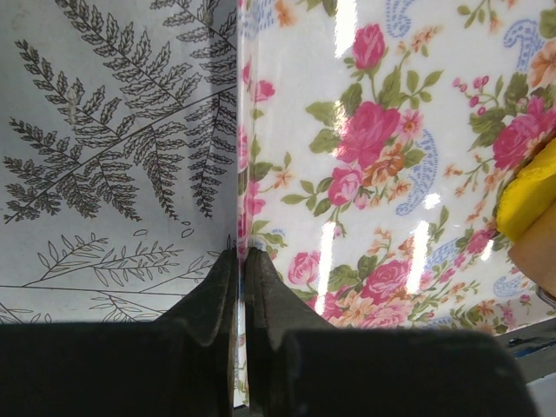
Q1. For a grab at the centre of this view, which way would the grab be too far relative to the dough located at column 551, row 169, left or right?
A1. left

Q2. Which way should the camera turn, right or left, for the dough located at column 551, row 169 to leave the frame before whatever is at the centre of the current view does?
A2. left

